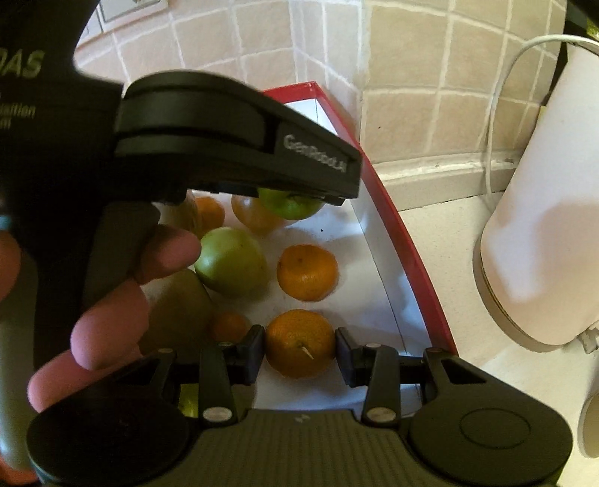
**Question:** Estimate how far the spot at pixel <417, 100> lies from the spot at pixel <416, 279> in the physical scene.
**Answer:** roughly 17.0cm

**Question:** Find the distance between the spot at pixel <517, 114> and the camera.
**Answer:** I'd say 22.0cm.

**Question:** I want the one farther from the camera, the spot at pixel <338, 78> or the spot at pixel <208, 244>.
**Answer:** The more distant is the spot at pixel <338, 78>.

